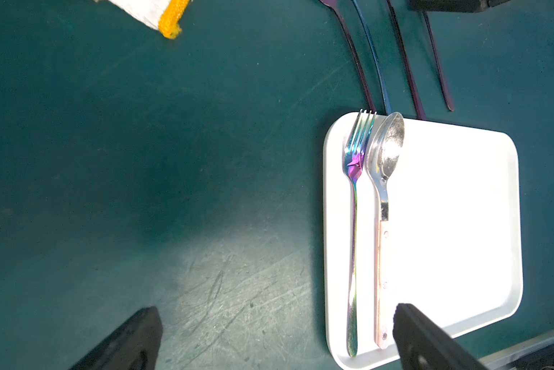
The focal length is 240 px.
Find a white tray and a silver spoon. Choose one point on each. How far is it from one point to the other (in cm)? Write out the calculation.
White tray: pixel (453, 194), depth ≈ 28.8 cm
Silver spoon: pixel (386, 145), depth ≈ 22.5 cm
Difference in the image plane ≈ 11.9 cm
Depth difference = 28.8 - 22.5 = 6.3 cm
Total distance = sqrt(difference in the image plane^2 + depth difference^2) = sqrt(11.9^2 + 6.3^2) = 13.5 cm
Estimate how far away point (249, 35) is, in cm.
20.4
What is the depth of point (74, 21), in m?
0.158
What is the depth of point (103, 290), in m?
0.157
